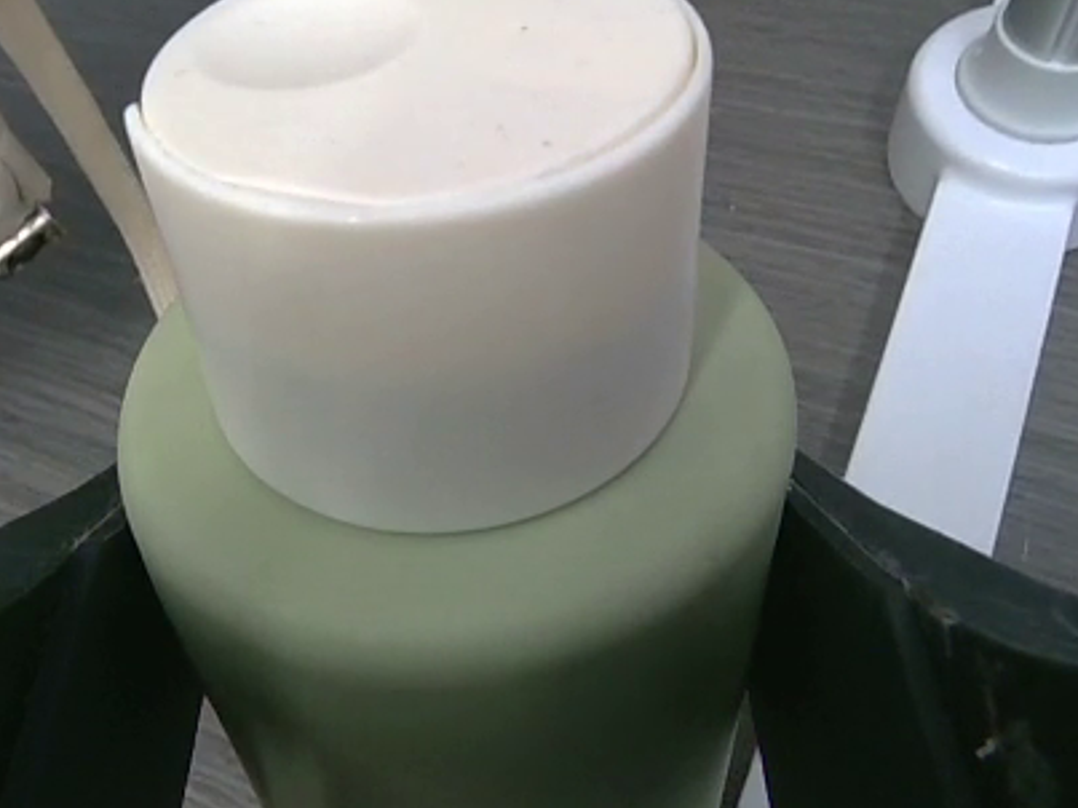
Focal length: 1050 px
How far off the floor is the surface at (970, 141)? 1.1 in
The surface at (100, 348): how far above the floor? 0.0 in
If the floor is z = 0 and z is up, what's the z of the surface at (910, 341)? 0.8 in
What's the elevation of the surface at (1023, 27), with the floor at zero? 1.9 in
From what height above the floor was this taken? 8.6 in
